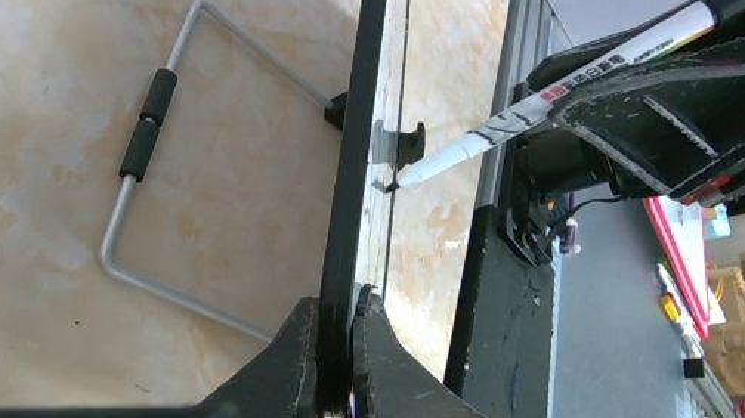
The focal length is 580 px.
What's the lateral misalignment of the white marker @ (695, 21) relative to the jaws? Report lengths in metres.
0.122 m right
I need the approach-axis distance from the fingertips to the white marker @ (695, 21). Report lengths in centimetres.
10.1 cm
